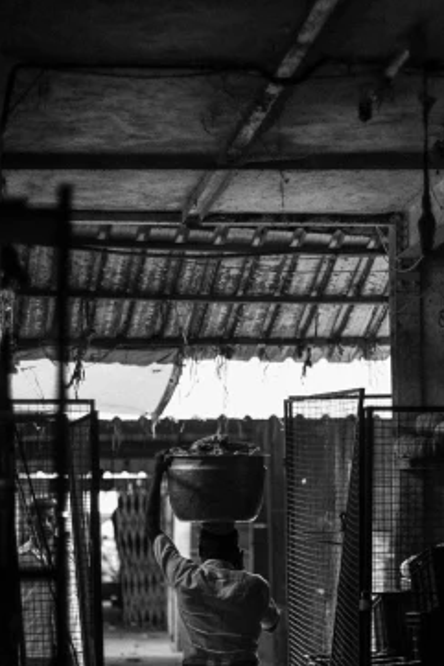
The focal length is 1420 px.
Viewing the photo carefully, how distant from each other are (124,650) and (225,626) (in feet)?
33.0

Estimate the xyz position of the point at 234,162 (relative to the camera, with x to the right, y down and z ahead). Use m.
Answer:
(0.08, -1.06, 8.96)

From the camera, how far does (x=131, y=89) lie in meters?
7.65

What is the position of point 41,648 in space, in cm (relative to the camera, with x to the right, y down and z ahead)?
(-96, 167, 742)

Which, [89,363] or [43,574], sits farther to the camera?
[89,363]

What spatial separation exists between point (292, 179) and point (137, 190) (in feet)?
3.81

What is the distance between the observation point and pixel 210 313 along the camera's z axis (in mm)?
12308

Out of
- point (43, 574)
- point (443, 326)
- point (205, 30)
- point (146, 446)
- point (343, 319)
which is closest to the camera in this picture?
point (43, 574)

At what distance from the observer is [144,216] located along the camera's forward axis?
1046 cm

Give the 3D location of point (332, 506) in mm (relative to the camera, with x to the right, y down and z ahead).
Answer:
(649, 1022, 8275)

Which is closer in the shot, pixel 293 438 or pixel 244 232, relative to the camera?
pixel 293 438

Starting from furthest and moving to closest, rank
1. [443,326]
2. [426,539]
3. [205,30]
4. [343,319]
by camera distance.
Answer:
1. [343,319]
2. [443,326]
3. [426,539]
4. [205,30]

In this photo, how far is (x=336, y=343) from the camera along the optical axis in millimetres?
12837

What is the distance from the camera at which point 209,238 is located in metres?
11.1

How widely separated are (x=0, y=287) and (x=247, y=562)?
33.1 feet

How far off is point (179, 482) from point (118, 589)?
452 inches

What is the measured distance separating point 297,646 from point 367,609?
226 centimetres

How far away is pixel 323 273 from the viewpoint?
11.7 meters

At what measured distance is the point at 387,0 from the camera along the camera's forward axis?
6.31 meters

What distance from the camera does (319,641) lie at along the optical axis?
27.9 ft

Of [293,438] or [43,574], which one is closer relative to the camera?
[43,574]

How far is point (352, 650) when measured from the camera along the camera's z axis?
6.99 m

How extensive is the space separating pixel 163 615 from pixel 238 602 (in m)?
11.7
